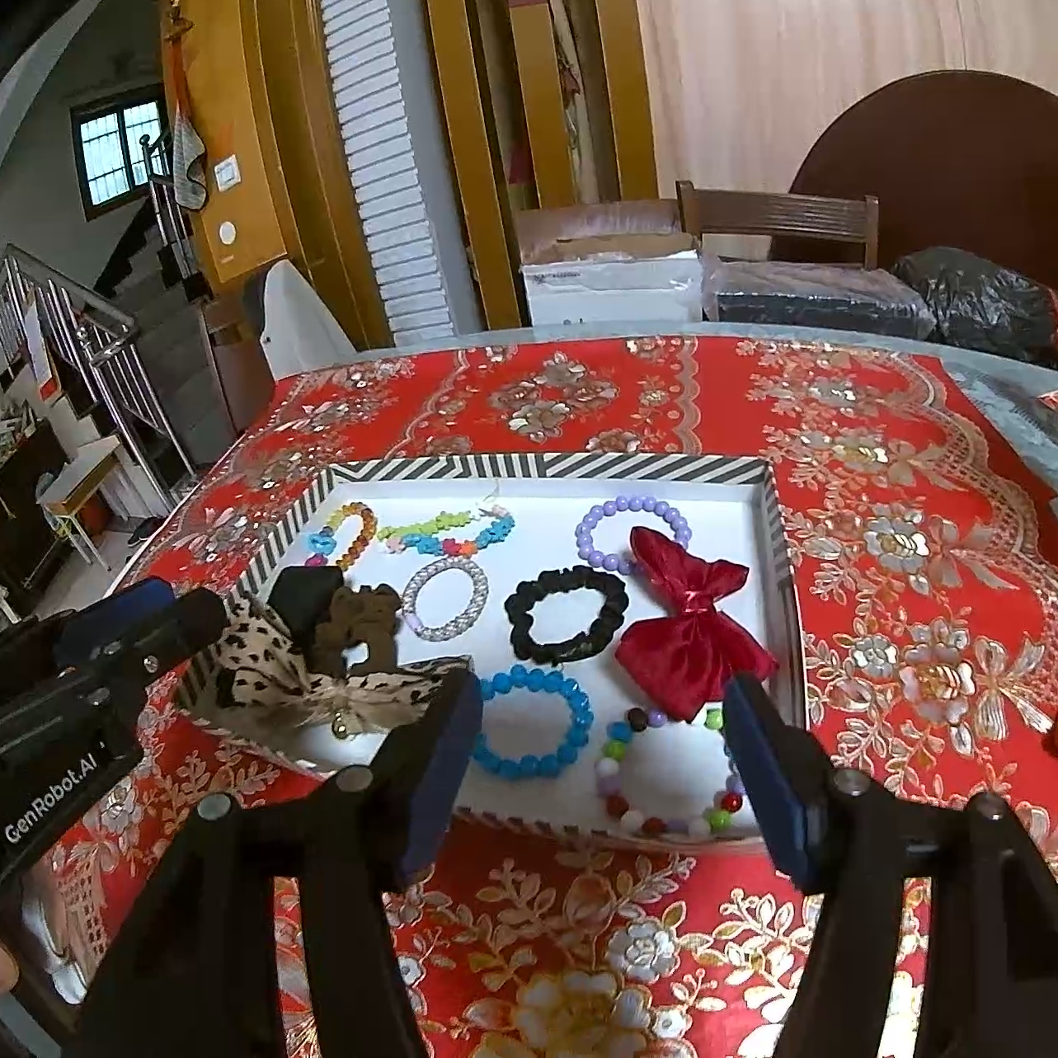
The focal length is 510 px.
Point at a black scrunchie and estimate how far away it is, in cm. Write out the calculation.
Pixel: (594, 639)
Opposite edges: (511, 625), (627, 603)
Span in pixels = sqrt((627 - 511)^2 + (625 - 603)^2) = 118 px
Physical span ≈ 6.4 cm
Depth = focal length * physical span / span in pixels = 510 * 6.4 / 118 = 27.7 cm
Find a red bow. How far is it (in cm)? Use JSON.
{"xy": [682, 657], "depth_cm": 21.5}
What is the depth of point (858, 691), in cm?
22.2
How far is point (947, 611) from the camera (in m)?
0.245
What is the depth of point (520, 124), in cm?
86.2
